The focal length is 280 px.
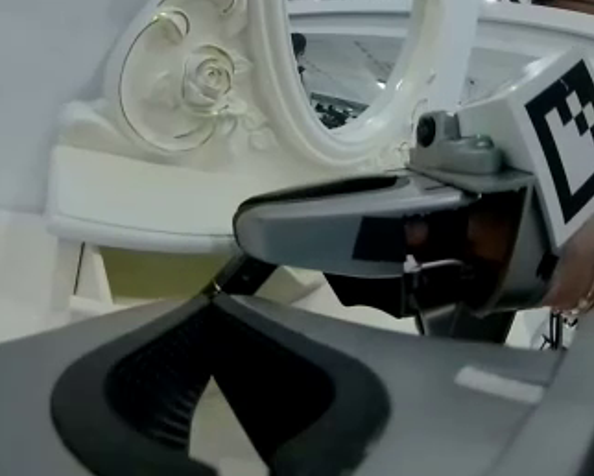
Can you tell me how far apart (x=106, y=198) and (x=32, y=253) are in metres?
0.126

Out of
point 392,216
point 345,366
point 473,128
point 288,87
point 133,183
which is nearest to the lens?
point 345,366

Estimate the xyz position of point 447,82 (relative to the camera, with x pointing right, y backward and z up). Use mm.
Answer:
(475, -741, 427)

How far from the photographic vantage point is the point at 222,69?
21.8 centimetres

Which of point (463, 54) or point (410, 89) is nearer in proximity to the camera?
point (410, 89)

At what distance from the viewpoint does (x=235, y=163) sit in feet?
1.028

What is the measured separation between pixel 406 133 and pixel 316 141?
1.120 feet

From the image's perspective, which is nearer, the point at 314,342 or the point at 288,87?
the point at 314,342

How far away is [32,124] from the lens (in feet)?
0.534

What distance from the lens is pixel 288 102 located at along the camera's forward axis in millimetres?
306

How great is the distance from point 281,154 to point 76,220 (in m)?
0.285

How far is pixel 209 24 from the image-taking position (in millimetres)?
199

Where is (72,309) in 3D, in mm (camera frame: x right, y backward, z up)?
(-92, -97, -37)

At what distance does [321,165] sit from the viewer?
1.394 ft

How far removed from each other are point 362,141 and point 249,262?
415 millimetres

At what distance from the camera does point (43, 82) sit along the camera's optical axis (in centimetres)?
15.1

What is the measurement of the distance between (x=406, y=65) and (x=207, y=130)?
51.8cm

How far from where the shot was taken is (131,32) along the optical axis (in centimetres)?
15.4

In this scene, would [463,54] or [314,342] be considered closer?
[314,342]

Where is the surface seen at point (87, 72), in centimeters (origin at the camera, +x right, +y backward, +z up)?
(-18.7, -17.4, 14.5)

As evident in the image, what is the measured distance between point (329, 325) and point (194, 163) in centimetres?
24.0

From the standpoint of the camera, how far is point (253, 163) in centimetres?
33.4

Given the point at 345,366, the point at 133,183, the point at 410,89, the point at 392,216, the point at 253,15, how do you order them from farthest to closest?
the point at 410,89 > the point at 253,15 > the point at 133,183 > the point at 392,216 > the point at 345,366
